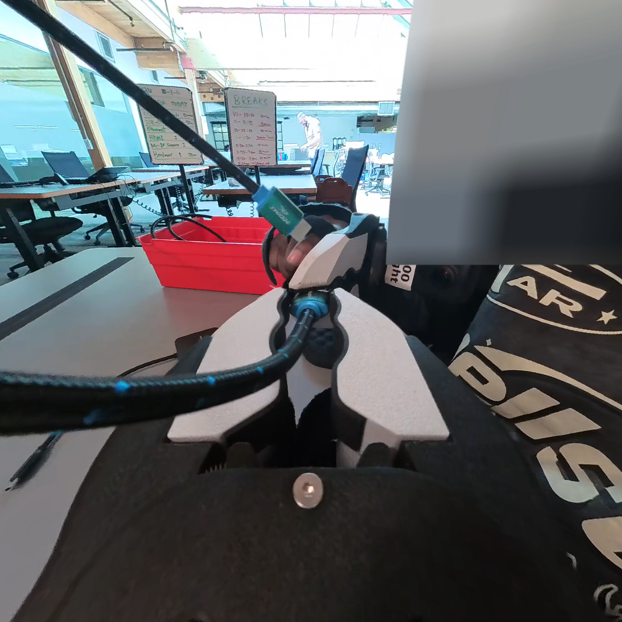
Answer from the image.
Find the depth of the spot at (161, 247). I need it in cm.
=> 47.0 cm
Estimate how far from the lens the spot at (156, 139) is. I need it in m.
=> 1.293 m
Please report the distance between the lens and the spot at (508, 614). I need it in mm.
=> 36 mm
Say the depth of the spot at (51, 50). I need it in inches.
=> 122.4 in
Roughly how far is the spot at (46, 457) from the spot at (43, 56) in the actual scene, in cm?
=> 682.3 cm
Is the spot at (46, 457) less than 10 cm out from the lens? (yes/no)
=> no
